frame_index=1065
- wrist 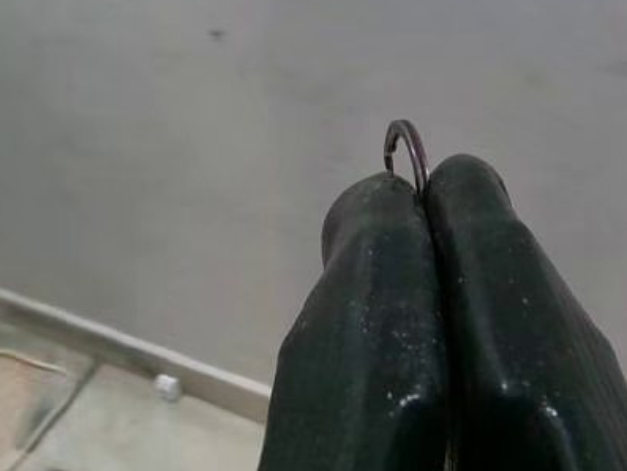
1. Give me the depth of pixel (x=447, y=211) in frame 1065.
~8.0 centimetres
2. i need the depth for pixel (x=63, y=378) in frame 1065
~110.7 centimetres
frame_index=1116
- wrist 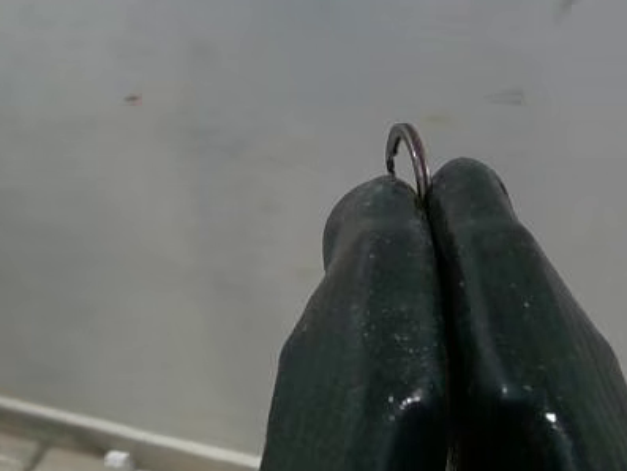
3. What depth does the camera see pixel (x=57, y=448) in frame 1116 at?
~109.8 centimetres
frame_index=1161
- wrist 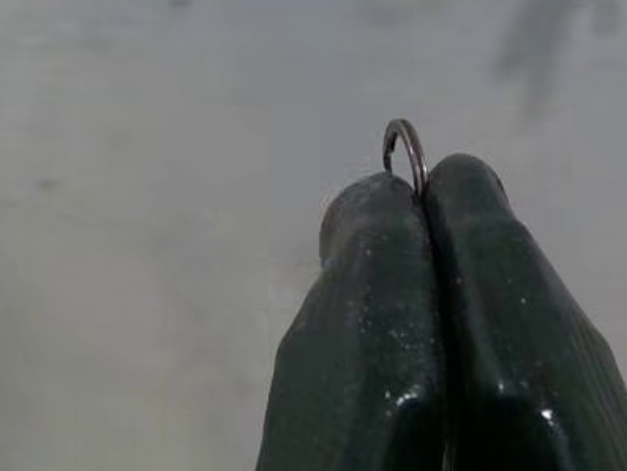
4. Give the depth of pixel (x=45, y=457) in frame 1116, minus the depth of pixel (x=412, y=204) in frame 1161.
100.7 centimetres
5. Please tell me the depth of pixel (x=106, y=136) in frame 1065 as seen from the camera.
~85.0 centimetres
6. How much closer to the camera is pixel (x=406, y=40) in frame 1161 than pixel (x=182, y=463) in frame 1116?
59.2 centimetres
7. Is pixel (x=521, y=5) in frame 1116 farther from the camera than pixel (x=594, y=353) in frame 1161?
Yes
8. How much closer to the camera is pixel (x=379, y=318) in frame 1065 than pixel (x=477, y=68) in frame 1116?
46.0 centimetres
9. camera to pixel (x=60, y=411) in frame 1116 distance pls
~104.8 centimetres
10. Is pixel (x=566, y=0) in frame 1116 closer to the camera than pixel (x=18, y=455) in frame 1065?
Yes
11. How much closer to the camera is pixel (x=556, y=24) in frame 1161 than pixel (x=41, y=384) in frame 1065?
75.0 centimetres
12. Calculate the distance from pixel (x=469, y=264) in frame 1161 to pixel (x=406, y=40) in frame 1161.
~35.6 centimetres
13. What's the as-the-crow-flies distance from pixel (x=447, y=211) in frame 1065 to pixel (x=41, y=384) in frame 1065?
~114.5 centimetres
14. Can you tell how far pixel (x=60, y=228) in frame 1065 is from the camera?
~96.8 centimetres
